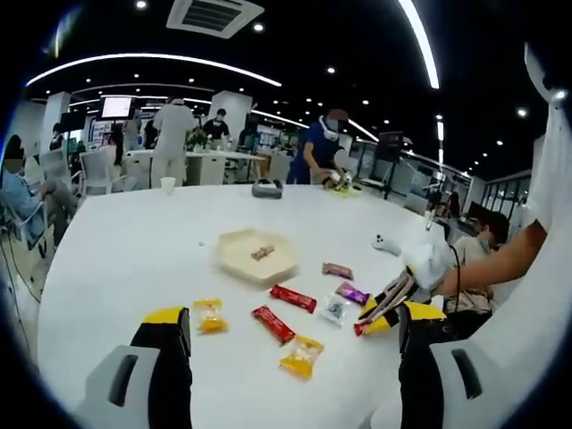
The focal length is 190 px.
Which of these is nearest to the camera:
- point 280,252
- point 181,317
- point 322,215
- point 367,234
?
point 181,317

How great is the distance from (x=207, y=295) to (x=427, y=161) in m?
6.915

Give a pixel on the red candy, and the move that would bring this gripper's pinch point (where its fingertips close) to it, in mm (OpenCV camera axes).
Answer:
[360, 329], offset (134, 157, 174)

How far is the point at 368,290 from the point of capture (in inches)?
16.99

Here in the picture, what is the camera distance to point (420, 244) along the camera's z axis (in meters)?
0.815

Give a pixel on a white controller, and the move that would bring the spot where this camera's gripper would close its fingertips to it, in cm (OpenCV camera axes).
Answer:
[384,243], offset (36.2, 4.1, 53.7)

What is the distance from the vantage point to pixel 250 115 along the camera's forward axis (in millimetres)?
3493

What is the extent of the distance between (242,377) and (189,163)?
310.5 cm

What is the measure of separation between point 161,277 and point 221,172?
2722mm

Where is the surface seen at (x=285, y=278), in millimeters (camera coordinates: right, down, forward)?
(-13, 135, 423)

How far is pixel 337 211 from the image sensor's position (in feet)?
3.377

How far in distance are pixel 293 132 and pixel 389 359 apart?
612.3cm

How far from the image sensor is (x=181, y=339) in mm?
68

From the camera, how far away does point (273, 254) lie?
50.2 cm

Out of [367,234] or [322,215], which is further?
[322,215]

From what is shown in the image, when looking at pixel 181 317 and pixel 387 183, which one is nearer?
pixel 181 317

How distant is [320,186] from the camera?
167.3 centimetres

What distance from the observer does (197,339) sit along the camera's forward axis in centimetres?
22.5

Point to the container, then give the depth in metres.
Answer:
(257, 259), 0.460 metres

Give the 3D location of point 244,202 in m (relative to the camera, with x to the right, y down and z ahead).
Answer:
(-0.214, -0.080, 0.850)
